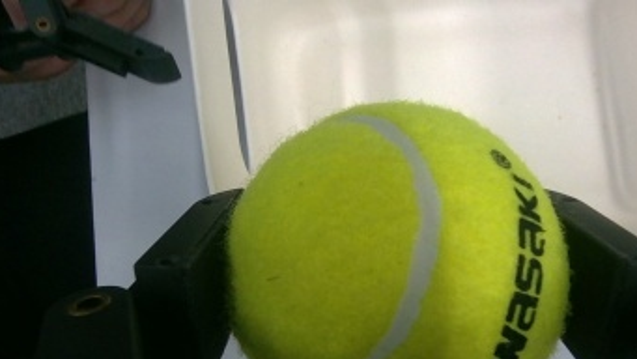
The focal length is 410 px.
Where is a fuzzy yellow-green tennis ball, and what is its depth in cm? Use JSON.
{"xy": [396, 251], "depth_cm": 6.4}
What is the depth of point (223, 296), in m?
0.083
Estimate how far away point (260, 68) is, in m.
0.271
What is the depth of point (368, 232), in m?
0.066
